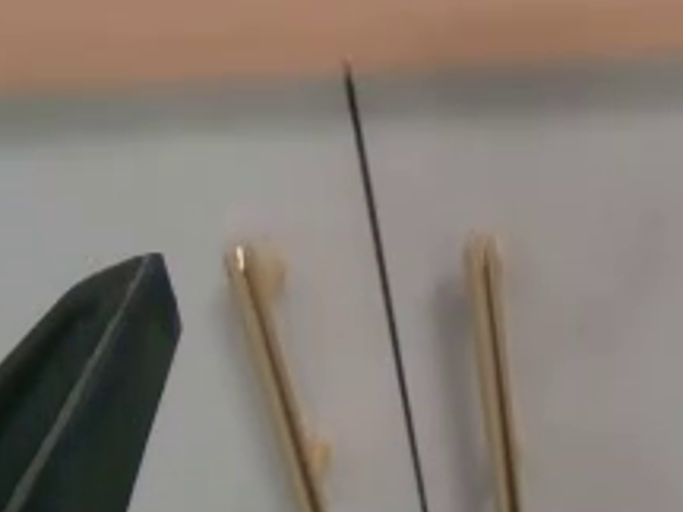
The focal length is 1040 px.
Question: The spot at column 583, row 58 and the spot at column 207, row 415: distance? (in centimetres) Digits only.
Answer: 21

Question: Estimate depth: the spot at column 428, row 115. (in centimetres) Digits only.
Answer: 33

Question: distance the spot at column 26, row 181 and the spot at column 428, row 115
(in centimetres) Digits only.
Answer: 14

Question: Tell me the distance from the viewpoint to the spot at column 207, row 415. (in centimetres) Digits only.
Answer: 42

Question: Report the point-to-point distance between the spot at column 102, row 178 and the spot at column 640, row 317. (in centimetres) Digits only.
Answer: 19

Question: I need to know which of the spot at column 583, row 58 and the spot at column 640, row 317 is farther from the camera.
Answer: spot at column 640, row 317

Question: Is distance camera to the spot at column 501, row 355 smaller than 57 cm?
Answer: yes

